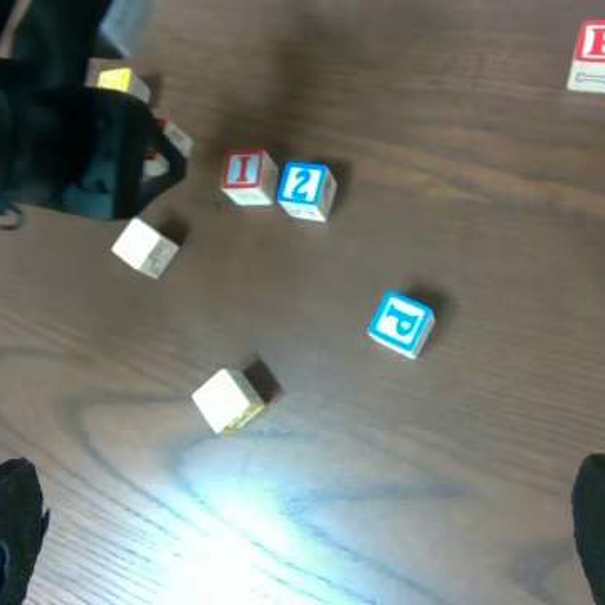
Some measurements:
Input: I need to know whether the white block @ column 145, row 249 is less than 0.19 m from the hand's fingertips.
Output: Nope
